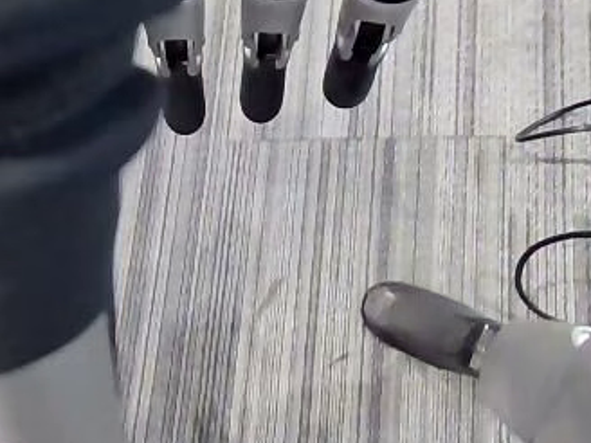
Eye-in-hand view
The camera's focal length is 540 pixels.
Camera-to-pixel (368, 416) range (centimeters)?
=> Approximately 57.9cm.
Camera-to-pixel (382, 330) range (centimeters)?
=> Approximately 58.2cm.
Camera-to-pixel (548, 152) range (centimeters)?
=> Approximately 58.3cm.
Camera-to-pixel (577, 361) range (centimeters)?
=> Approximately 30.3cm.
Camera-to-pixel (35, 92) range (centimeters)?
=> Approximately 5.1cm.
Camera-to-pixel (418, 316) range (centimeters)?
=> Approximately 56.8cm.
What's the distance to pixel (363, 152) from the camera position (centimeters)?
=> Approximately 62.7cm.
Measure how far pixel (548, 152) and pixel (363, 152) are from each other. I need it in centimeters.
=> Approximately 18.5cm.
